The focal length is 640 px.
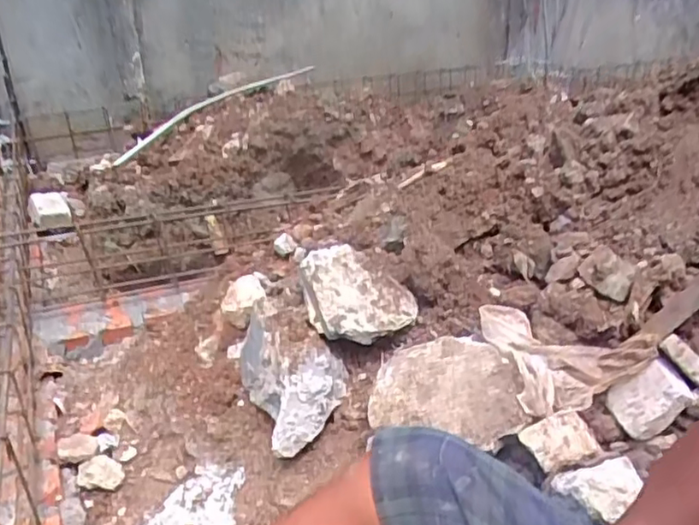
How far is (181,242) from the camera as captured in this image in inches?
62.75

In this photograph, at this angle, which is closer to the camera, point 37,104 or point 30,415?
point 30,415

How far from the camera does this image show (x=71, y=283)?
1595mm

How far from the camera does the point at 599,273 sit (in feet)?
2.813

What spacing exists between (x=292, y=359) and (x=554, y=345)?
1.158ft

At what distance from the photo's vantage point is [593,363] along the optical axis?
0.806 metres

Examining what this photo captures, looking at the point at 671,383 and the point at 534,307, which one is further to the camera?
the point at 534,307

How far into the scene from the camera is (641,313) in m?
0.802

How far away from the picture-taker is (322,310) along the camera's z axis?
91.7 cm

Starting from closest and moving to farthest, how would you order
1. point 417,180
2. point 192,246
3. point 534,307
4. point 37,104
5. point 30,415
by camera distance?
point 534,307 < point 417,180 < point 30,415 < point 192,246 < point 37,104

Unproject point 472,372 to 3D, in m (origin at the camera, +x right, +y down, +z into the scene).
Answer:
(0.155, 0.138, 0.808)

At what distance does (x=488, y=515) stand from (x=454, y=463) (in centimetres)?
5.4

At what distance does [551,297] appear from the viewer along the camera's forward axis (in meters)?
0.860

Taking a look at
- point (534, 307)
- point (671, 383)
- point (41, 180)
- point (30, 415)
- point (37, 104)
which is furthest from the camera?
point (37, 104)

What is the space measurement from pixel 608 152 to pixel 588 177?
0.048 m

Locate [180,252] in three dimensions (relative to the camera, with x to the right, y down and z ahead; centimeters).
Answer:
(-42.6, -2.6, 159.8)

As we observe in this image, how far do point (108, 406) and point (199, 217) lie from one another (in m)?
0.583

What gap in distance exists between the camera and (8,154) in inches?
92.64

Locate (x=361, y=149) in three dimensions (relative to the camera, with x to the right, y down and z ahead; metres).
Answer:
(0.033, -0.312, 1.764)

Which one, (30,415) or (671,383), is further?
(30,415)

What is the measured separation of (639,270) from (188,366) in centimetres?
74.4

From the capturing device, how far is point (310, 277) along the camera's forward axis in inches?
37.29

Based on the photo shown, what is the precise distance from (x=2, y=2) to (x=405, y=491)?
2376mm
